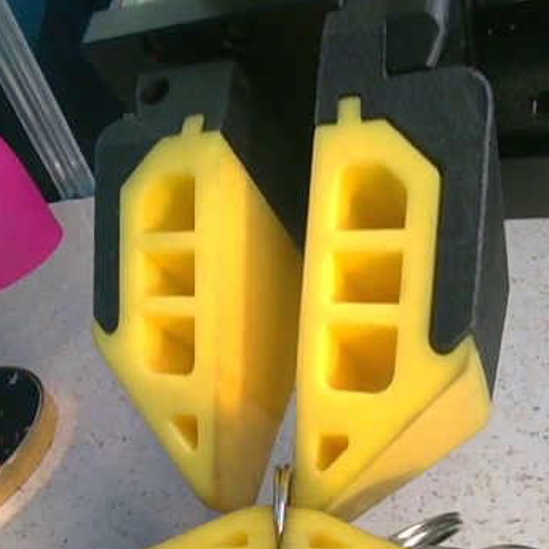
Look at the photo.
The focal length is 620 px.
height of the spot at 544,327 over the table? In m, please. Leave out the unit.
0.000
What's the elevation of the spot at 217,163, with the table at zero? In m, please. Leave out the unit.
0.241
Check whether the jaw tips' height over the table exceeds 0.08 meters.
Yes.
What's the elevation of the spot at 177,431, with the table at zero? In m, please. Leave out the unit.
0.208
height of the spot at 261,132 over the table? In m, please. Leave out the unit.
0.237
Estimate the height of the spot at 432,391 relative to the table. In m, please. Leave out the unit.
0.214
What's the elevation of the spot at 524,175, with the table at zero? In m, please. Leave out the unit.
0.210
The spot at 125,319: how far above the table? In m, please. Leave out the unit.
0.223
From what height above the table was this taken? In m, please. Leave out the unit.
0.278
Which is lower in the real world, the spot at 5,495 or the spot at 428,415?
spot at 5,495
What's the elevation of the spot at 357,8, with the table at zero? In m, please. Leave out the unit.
0.255
